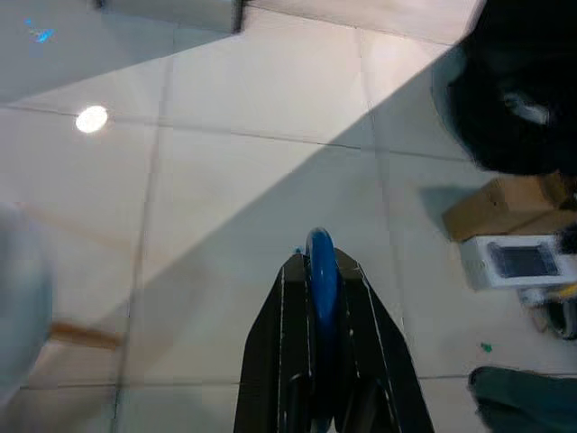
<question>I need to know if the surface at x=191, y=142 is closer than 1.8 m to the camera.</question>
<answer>Yes.</answer>
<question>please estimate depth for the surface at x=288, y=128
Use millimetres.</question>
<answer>The surface at x=288, y=128 sits about 940 mm away.</answer>
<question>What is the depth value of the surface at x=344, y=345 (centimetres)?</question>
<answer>I'd estimate 7.0 cm.</answer>
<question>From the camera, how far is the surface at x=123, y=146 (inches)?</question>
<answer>Estimated at 32.5 in.</answer>
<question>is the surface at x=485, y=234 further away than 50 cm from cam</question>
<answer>Yes.</answer>
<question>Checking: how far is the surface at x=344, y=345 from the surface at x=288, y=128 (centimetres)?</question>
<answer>I'd say 90.4 cm.</answer>
